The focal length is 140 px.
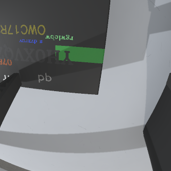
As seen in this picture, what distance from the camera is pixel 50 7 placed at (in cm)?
6.6

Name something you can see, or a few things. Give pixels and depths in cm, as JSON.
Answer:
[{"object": "box", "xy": [35, 5], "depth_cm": 6.5}]

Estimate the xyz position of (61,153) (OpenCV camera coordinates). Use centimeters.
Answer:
(-4.1, 11.8, 22.3)

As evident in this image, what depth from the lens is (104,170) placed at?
270mm

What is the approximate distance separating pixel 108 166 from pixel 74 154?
0.084 m

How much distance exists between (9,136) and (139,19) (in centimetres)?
24.8

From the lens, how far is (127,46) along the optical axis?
0.113 metres

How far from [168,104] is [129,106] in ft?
0.144

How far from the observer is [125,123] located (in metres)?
0.171

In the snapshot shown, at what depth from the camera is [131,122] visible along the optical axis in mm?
170

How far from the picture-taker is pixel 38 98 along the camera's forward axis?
0.491 feet

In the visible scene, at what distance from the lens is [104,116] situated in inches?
6.41

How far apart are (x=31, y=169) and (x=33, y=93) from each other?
0.881 ft

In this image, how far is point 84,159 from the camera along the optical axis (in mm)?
234

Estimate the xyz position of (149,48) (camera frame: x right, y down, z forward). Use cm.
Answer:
(5.7, -3.1, 11.3)
